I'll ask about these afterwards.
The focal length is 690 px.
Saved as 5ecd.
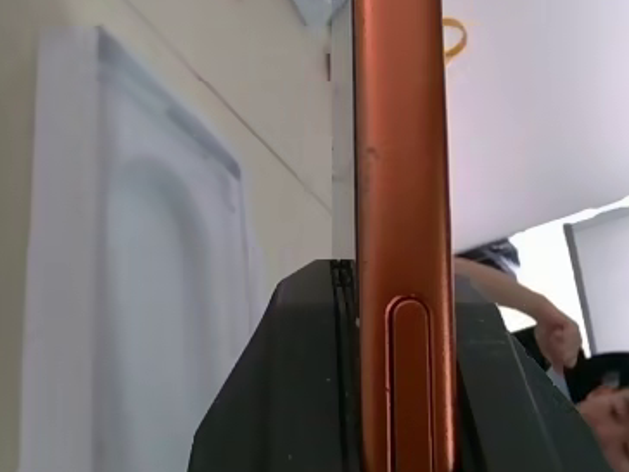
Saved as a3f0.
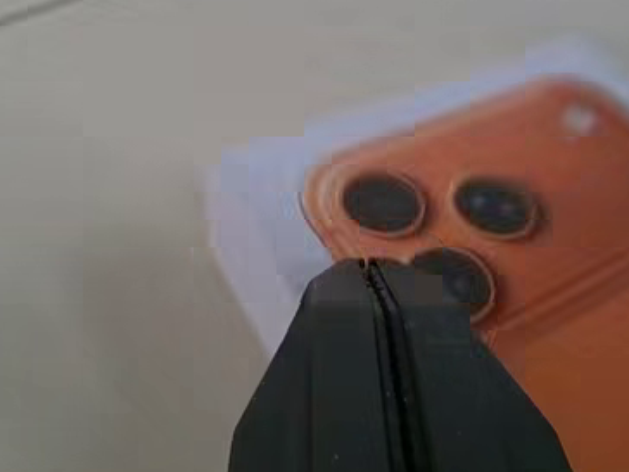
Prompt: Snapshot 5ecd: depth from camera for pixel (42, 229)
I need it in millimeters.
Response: Along the camera's viewing axis, pixel (42, 229) is 173 mm out.

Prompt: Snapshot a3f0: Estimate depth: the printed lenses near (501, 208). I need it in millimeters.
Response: Looking through the camera, the printed lenses near (501, 208) is about 127 mm away.

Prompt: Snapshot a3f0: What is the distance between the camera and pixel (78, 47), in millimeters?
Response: Seen from the camera, pixel (78, 47) lies at a depth of 174 mm.

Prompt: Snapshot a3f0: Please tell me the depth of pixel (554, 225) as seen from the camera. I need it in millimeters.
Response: Along the camera's viewing axis, pixel (554, 225) is 127 mm out.

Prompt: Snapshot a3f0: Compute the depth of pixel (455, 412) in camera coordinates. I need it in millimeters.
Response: Looking through the camera, pixel (455, 412) is about 63 mm away.

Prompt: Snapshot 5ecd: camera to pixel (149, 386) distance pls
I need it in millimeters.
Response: Pixel (149, 386) sits 197 mm from the camera.

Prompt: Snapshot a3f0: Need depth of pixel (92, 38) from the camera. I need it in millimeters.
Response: The estimated depth of pixel (92, 38) from the camera is 177 mm.

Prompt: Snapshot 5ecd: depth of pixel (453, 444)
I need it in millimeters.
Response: The camera's distance to pixel (453, 444) comes out to 62 mm.

